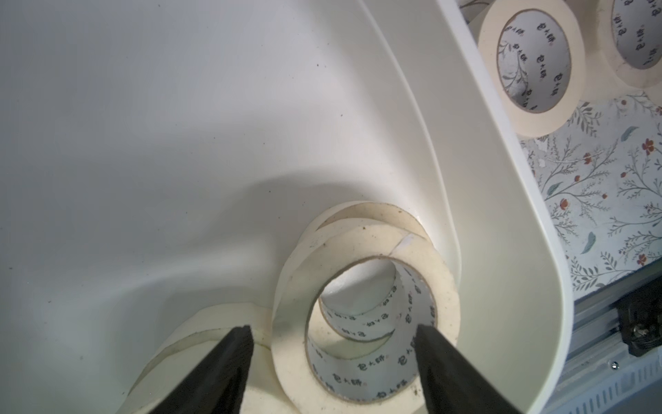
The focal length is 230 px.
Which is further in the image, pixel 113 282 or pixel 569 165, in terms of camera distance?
pixel 569 165

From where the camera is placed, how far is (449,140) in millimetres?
163

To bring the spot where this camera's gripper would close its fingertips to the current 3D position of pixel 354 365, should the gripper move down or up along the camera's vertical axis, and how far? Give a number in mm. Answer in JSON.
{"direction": "down", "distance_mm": 51}

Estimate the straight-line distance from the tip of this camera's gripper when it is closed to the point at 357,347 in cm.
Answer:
9.0

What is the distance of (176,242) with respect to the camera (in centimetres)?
17.5

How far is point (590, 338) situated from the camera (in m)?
0.269

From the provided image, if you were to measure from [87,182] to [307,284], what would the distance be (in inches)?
6.71

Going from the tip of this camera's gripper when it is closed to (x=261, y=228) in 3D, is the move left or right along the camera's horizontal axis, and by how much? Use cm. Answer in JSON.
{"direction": "left", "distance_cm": 5.6}

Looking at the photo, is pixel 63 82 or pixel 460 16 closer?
pixel 460 16

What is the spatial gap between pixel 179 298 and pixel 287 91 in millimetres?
172

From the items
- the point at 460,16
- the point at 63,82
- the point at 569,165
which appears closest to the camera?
the point at 460,16

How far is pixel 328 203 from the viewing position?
0.197m

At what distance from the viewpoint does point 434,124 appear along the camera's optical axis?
16.9cm

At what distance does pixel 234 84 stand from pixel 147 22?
2.66 inches

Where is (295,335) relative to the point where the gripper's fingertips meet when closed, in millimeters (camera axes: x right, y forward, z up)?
(-19, 31, -15)

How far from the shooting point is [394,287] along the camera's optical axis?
0.207m

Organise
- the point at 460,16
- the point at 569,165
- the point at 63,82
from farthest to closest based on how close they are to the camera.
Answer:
1. the point at 569,165
2. the point at 63,82
3. the point at 460,16

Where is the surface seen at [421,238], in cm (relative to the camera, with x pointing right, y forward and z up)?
(5.4, 13.7, -1.8)

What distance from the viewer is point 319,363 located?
0.144 m

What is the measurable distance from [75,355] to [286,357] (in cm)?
16.4

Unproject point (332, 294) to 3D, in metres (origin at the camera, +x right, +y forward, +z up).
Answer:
(0.002, 0.202, -0.072)

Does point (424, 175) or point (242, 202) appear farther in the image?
point (424, 175)

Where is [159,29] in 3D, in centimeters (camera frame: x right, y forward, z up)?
(-12.3, 16.6, 11.8)

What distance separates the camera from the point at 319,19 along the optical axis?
0.188 meters

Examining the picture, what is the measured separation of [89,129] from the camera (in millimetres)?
160

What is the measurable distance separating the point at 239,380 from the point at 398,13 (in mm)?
199

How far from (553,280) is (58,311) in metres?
0.331
